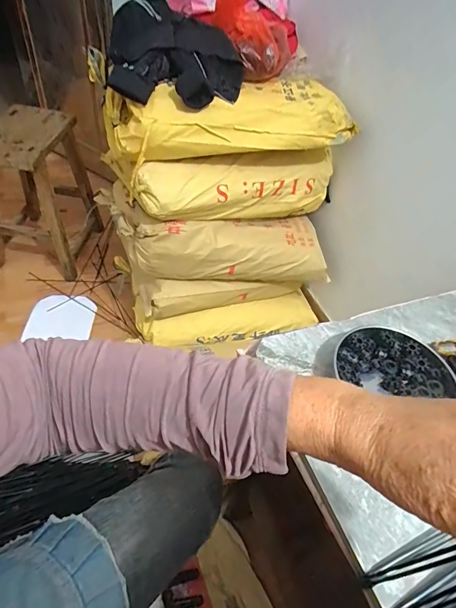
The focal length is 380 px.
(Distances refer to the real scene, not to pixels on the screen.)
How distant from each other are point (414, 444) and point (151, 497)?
0.387m

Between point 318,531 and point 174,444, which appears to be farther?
point 318,531

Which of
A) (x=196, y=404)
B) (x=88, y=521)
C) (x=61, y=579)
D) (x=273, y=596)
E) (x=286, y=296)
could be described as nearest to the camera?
(x=196, y=404)

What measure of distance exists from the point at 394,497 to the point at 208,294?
1.080 metres

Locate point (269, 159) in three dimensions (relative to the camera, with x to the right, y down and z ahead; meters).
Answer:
(0.120, -0.419, 1.096)

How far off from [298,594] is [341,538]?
0.736 meters

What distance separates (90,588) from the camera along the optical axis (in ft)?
1.320

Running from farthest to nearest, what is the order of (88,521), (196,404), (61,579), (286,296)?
(286,296) > (88,521) > (61,579) > (196,404)

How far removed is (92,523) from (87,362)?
1.006ft

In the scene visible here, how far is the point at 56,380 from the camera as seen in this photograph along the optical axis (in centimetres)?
24.5

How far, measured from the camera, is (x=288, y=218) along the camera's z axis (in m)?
1.288

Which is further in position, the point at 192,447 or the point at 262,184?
the point at 262,184

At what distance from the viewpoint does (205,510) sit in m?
0.489

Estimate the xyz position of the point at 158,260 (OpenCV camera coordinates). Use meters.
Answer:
(-0.201, -0.126, 1.092)

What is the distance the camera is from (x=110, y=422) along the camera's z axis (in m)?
0.243

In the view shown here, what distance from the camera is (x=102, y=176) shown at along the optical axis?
8.120ft

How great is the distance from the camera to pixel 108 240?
1.780 m

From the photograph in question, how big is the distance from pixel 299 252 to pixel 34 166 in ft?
3.048

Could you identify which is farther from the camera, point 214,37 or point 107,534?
point 214,37

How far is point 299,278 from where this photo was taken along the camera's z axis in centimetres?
127.0

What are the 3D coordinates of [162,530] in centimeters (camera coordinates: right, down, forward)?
(-7.9, 27.1, 45.4)

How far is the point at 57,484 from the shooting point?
36.66 inches

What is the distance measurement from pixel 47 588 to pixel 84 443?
261 millimetres
